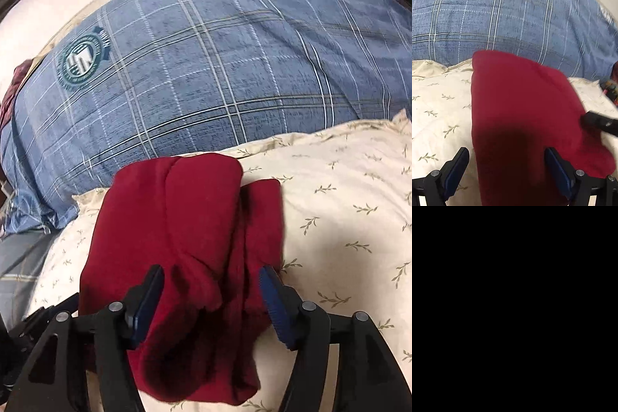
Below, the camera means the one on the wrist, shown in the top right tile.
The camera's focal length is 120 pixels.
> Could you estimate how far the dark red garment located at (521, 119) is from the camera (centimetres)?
13.4 centimetres or so.
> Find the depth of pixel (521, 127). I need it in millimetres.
I'd estimate 128 millimetres.
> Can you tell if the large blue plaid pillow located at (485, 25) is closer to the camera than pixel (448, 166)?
No
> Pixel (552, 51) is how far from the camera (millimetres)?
Estimated at 343 millimetres.
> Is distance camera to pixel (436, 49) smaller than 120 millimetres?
No
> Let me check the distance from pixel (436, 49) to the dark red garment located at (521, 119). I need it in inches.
They're about 10.5 inches apart.
